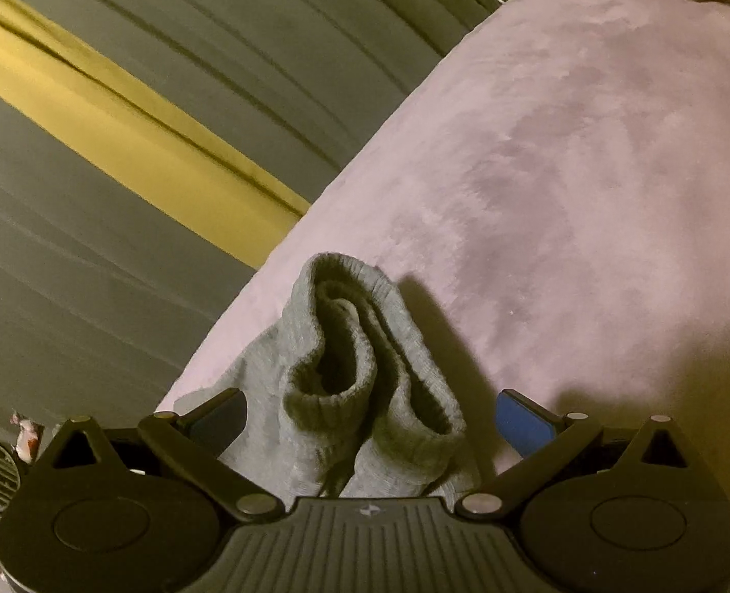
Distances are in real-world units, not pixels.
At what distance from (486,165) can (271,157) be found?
3.283ft

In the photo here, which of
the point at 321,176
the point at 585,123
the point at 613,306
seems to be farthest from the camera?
the point at 321,176

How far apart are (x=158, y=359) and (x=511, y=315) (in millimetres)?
1522

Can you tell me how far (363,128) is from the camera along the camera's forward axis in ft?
3.915

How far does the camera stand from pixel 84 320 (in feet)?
3.953

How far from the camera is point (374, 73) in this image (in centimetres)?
109.3

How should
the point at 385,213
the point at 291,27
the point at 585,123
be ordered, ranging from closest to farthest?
the point at 585,123 < the point at 385,213 < the point at 291,27

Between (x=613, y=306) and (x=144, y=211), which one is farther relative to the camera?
(x=144, y=211)

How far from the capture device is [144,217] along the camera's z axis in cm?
110.4

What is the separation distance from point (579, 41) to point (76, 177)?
1359mm

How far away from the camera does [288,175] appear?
1.211 meters

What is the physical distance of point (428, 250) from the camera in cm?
31.5

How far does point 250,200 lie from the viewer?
1187mm

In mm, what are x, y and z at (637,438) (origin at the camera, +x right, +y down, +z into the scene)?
(63, 33, 66)

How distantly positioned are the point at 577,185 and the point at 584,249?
0.056 meters

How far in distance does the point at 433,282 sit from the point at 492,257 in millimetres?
52

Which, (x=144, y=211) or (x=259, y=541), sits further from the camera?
(x=144, y=211)

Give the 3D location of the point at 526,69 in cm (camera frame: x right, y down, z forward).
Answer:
(17.4, -24.8, 33.2)

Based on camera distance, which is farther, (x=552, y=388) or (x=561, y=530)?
(x=552, y=388)

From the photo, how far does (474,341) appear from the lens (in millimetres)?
243

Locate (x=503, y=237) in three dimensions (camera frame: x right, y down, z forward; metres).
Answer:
(0.101, -0.044, 0.265)

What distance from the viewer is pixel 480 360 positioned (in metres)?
0.233

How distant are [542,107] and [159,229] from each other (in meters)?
1.212
